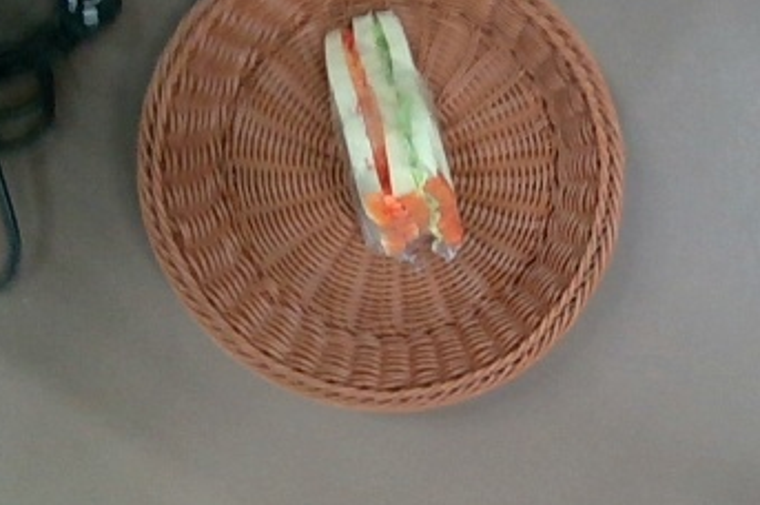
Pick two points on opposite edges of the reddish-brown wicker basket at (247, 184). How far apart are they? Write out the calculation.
Physical size ≈ 28.9 cm
Edge pixels: (214, 336), (548, 2)
Size in pixels = √((548 - 214)² + (336 - 2)²) = 472 px
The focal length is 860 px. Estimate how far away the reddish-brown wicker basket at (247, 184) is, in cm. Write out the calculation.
Distance = focal length × physical size / size in pixels = 860 × 28.9 / 472 = 52.7 cm
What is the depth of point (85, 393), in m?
0.606
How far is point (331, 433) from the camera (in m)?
0.609
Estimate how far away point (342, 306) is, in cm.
57.1
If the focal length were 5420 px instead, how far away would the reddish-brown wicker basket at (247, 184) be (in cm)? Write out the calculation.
Distance = focal length × physical size / size in pixels = 5420 × 28.9 / 472 = 331.9 cm
